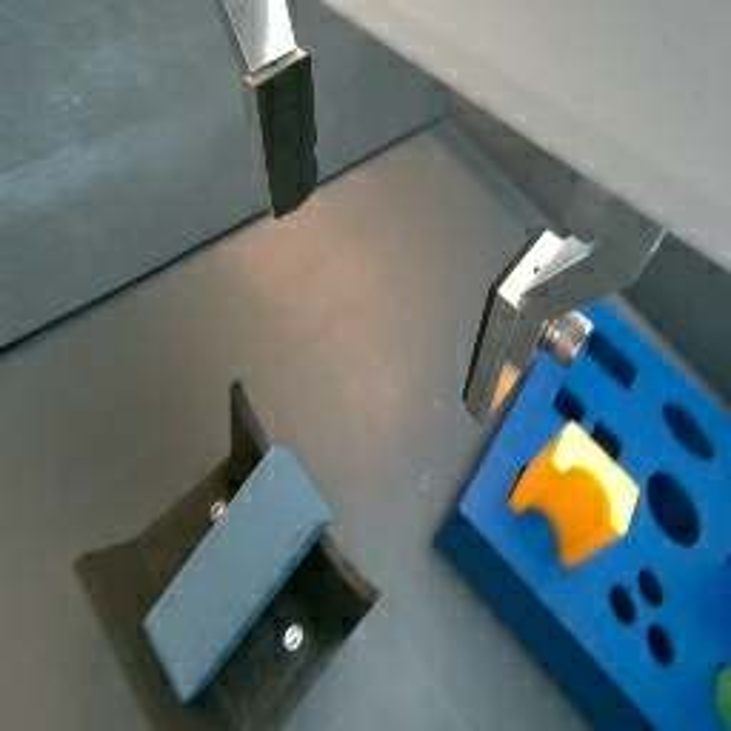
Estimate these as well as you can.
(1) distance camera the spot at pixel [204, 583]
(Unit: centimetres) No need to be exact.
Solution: approx. 23 cm
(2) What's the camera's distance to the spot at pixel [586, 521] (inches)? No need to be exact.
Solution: approx. 10 in
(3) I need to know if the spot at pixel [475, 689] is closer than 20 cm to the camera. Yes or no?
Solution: no
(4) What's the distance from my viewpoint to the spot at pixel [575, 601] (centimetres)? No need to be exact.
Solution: approx. 27 cm
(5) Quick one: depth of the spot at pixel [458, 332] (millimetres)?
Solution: approx. 419 mm
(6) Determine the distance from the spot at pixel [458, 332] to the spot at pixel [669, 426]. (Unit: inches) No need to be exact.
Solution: approx. 8 in
